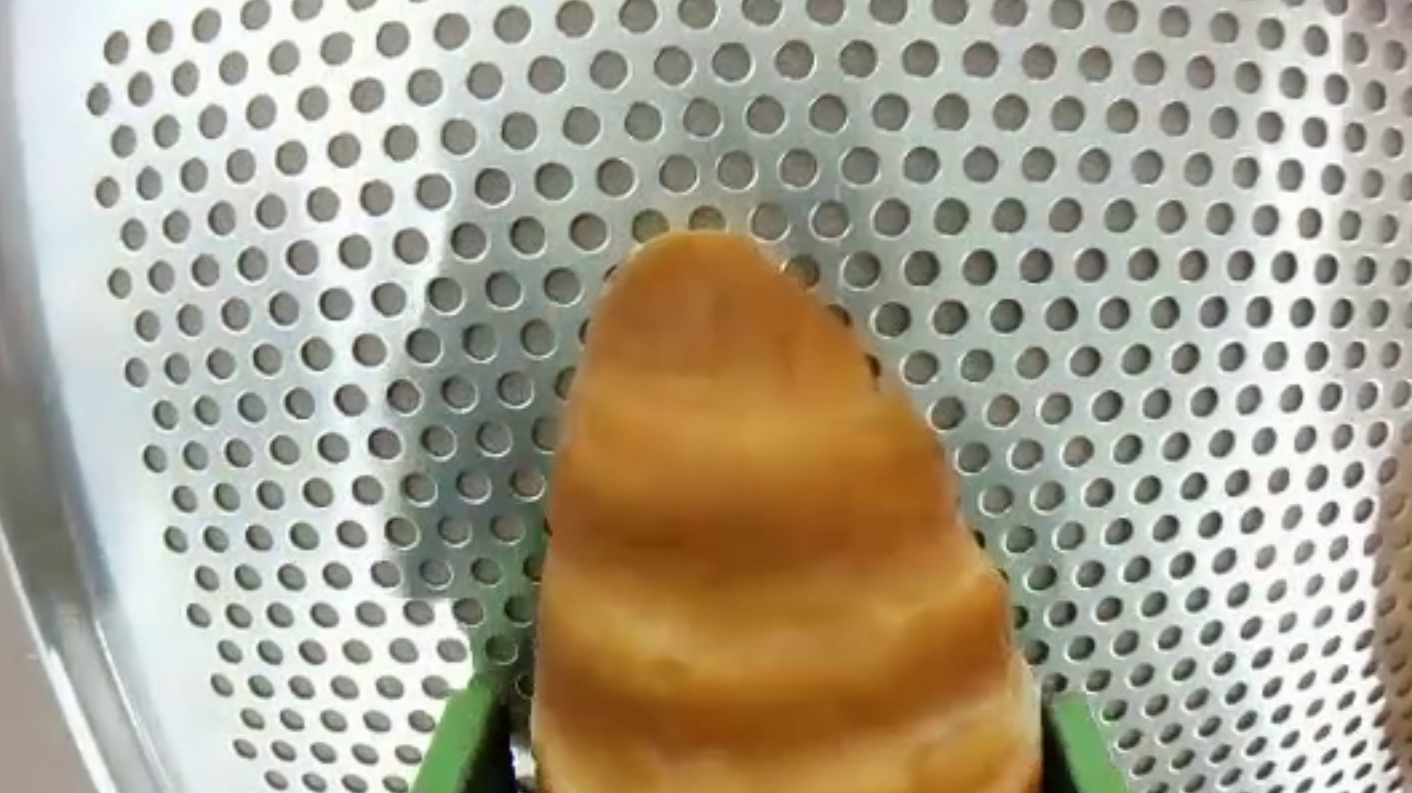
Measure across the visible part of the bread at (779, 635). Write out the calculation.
Physical span ≈ 5.8 cm
Edges: (535, 715), (992, 567)
Span in the image = √((992 − 535)² + (715 − 567)²) = 480 px
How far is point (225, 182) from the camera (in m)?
0.117
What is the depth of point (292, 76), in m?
0.113
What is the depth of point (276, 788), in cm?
15.4
